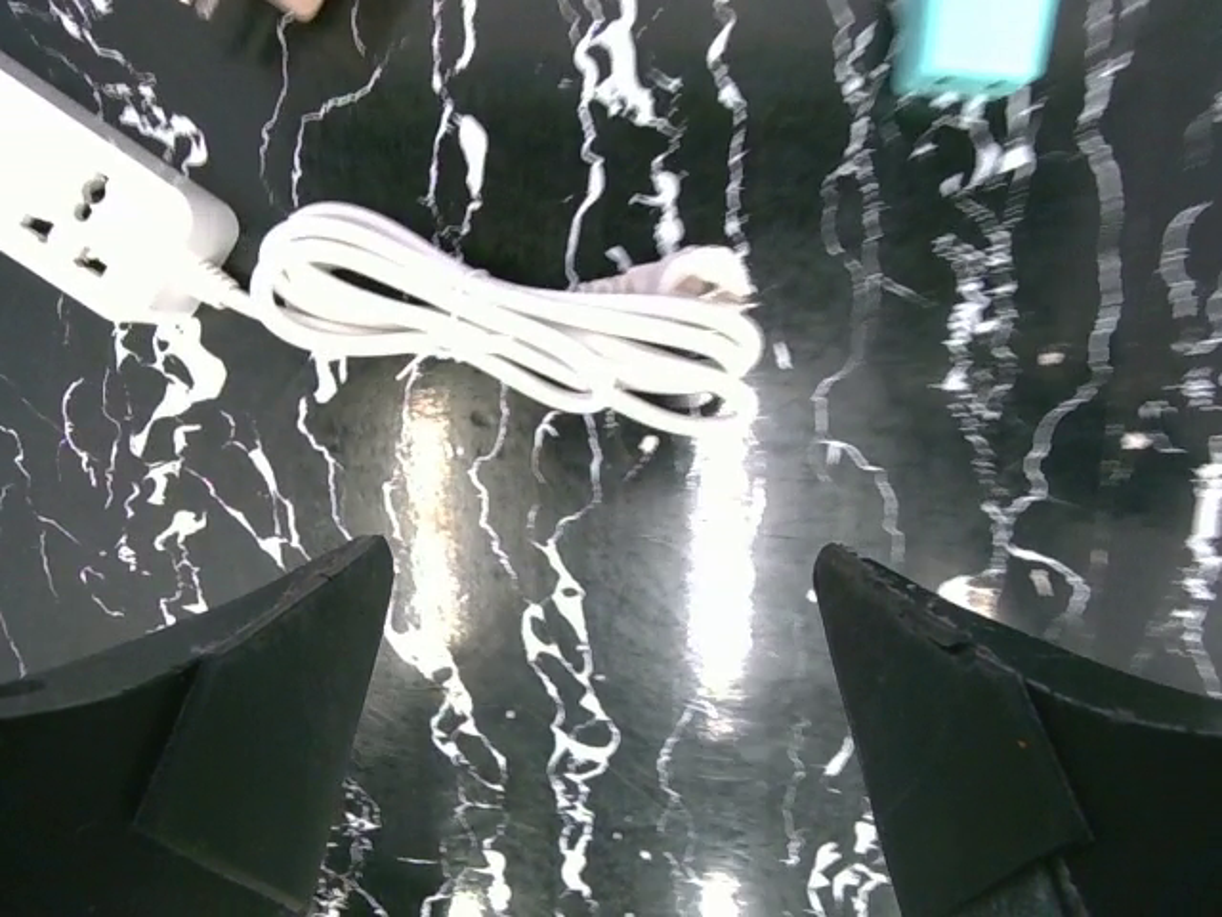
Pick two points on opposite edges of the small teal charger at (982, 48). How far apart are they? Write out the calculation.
True size: about 4.6 cm
Opposite edges: (898, 48), (1049, 48)
Size in the image = 1049 - 898 = 151 px
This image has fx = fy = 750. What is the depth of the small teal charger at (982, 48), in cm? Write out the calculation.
Depth = focal length * true size / size in the image = 750 * 4.6 / 151 = 22.8 cm
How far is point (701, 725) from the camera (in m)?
0.303
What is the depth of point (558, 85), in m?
0.259
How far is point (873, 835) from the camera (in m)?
0.314
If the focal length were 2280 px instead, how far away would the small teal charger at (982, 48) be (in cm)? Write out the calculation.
Depth = focal length * true size / size in the image = 2280 * 4.6 / 151 = 69.5 cm
